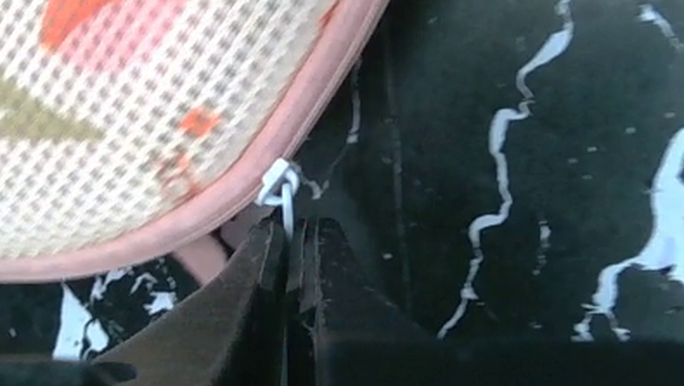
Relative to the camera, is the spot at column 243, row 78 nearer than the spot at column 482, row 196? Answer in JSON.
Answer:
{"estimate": true}
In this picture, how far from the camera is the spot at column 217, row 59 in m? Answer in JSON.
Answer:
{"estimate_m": 0.141}
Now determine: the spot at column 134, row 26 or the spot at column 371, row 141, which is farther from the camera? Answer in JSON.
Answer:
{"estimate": "spot at column 371, row 141"}
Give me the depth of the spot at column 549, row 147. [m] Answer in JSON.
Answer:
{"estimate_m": 0.161}
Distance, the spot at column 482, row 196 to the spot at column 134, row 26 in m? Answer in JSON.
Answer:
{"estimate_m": 0.083}
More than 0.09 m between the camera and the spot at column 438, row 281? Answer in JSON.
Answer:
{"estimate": true}
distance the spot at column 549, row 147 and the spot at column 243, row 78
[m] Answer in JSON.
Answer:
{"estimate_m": 0.067}
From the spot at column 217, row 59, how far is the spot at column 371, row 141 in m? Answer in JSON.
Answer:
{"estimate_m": 0.048}
